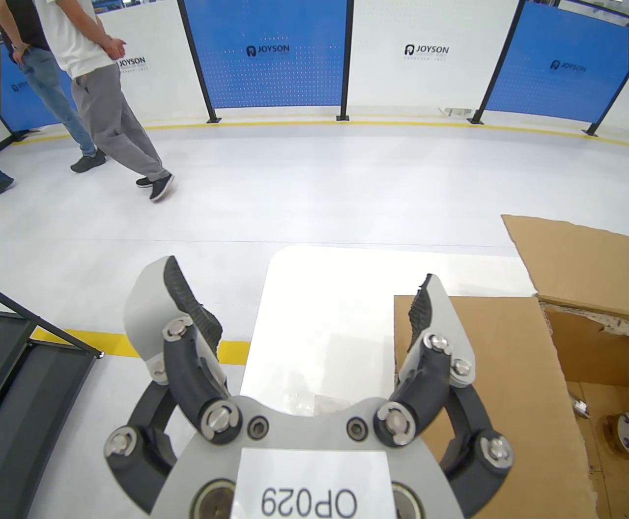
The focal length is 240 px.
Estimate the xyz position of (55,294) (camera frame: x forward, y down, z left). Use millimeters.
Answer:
(1149, 157, 1310)

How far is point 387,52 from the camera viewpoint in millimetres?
2050

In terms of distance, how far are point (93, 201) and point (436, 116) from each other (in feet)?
10.819

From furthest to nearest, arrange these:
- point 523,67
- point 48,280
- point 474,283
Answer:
1. point 523,67
2. point 48,280
3. point 474,283

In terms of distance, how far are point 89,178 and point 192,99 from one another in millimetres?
1361

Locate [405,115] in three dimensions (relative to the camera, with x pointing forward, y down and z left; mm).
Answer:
(2464, -1601, -1079)

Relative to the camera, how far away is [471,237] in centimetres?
135.4

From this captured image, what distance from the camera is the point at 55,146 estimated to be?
236.4 cm

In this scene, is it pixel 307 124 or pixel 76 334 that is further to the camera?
pixel 307 124

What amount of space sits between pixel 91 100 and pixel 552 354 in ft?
6.074

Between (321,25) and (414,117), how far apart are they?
4.161 feet

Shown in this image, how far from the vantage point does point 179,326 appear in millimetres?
82

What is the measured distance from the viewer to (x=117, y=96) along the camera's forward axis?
119.7cm

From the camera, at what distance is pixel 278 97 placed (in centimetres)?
240.6

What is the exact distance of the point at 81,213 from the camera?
157.7cm

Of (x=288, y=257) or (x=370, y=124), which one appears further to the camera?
(x=370, y=124)

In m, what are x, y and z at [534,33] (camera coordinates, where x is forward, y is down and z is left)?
(1.779, -2.081, -2.069)

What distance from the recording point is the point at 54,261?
129.8 cm

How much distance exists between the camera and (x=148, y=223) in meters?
1.496

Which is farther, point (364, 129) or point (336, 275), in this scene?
point (364, 129)

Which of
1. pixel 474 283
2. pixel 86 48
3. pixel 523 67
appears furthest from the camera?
pixel 523 67

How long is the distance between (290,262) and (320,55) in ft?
8.485

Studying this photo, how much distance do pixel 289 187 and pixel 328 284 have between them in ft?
4.739
